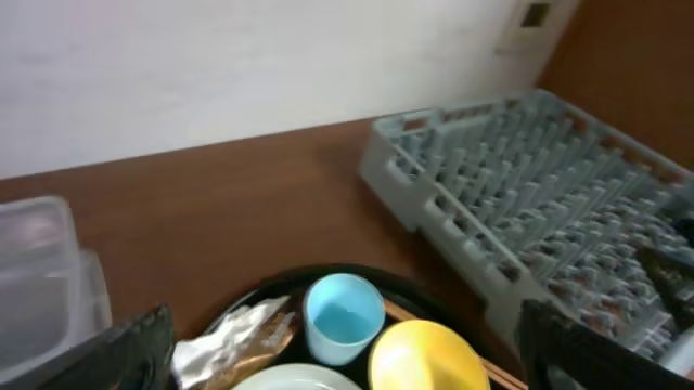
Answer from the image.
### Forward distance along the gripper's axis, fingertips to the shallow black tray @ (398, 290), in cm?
About 28.7 cm.

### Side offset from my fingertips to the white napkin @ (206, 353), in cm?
Something like 13.7 cm left.

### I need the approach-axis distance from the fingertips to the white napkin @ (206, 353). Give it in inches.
Approx. 6.6 in.

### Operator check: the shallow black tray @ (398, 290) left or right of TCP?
My answer: right.

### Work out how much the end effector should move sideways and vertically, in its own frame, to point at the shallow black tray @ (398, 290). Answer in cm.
It's 6.6 cm right and 24.1 cm down in the gripper's frame.

